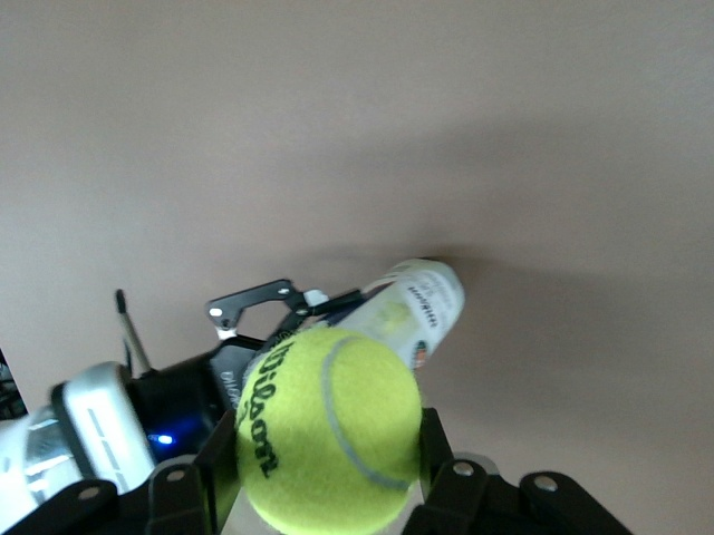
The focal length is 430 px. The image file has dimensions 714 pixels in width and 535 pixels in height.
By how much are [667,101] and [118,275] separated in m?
0.755

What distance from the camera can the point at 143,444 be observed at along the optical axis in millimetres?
227

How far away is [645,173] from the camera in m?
0.297

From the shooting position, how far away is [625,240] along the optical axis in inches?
12.47

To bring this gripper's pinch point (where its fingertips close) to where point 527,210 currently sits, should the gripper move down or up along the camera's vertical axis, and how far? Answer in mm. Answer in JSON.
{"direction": "up", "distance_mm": 107}

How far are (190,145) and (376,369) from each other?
47.7 cm

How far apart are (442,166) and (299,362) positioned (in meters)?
0.277

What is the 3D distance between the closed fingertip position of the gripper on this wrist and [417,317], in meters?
0.153

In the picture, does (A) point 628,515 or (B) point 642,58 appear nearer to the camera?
(B) point 642,58

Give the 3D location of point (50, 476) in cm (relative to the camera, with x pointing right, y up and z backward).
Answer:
(-18.4, -12.3, -25.4)

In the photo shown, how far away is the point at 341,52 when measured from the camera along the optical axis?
0.384 m

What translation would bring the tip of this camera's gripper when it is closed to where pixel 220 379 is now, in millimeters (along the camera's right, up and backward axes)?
(-84, -15, -128)

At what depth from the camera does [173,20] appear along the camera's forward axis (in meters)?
0.475

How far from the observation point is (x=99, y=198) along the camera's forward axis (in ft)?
2.207

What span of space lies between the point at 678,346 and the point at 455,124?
24.1 centimetres

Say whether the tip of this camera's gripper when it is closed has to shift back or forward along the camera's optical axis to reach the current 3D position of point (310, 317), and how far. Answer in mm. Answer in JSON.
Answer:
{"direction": "forward", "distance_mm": 133}

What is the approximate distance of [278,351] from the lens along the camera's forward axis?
0.479ft

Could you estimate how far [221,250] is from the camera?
21.95 inches

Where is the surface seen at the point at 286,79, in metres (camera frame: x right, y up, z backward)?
(-0.072, 0.187, -0.423)

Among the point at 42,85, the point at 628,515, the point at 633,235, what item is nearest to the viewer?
the point at 633,235

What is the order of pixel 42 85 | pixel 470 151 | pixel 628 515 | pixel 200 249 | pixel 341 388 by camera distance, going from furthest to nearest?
pixel 42 85 → pixel 200 249 → pixel 628 515 → pixel 470 151 → pixel 341 388

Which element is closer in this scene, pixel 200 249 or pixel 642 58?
pixel 642 58

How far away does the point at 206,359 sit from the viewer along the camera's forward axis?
296 mm

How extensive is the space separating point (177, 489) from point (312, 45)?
1.286 feet

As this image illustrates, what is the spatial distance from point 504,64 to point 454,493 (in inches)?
12.34

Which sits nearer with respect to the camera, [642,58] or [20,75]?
[642,58]

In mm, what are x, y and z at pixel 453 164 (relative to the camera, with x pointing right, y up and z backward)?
(80, 89, -365)
